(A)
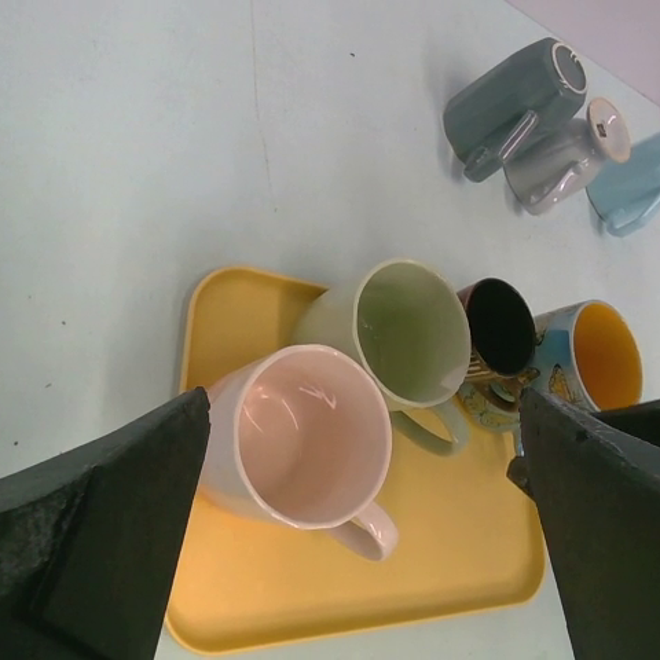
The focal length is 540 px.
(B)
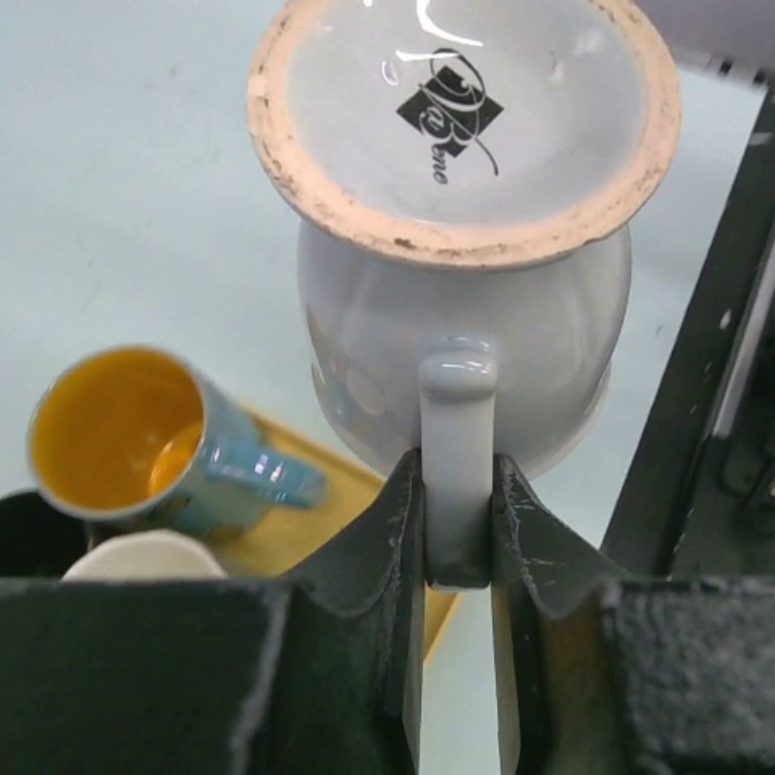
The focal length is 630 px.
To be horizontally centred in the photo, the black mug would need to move right.
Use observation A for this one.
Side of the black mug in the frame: right.
